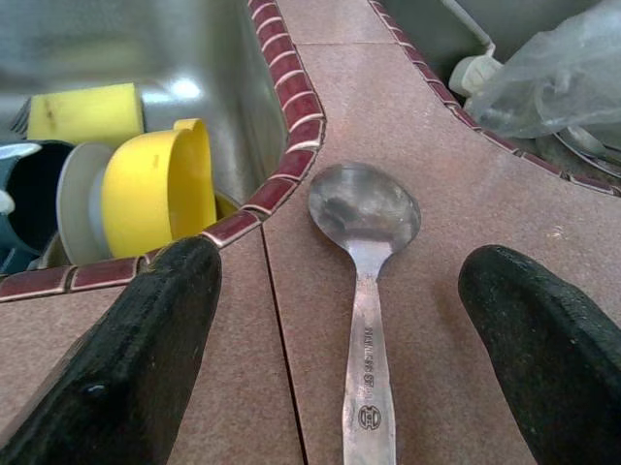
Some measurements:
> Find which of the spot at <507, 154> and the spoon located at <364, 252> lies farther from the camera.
The spot at <507, 154>.
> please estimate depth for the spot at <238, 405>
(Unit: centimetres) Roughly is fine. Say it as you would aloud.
Ten centimetres.
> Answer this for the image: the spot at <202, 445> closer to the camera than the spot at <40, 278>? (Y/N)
Y.
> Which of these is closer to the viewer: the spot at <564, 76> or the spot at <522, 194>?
The spot at <522, 194>.
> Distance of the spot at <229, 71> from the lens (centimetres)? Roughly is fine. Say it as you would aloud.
Thirty-four centimetres.
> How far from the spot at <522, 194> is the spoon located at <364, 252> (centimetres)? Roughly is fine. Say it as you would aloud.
Eight centimetres.
